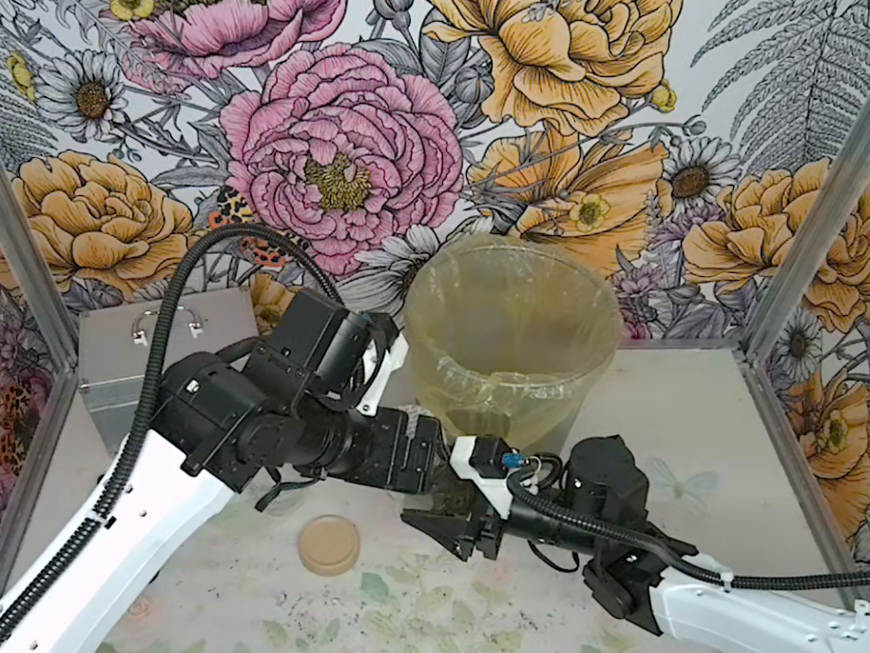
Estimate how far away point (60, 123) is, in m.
0.97
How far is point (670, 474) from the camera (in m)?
1.07
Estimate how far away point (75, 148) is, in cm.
99.1
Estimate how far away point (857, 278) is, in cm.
102.2
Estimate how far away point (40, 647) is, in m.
0.41
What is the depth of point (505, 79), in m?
0.93
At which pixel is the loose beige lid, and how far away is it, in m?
(328, 544), 0.996 m
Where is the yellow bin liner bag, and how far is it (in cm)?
(510, 333), 102.3 cm
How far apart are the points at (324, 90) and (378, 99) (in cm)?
7.2
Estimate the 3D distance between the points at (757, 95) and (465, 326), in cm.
48.3
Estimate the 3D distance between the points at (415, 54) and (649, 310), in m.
0.59
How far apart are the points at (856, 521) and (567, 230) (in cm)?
58.9
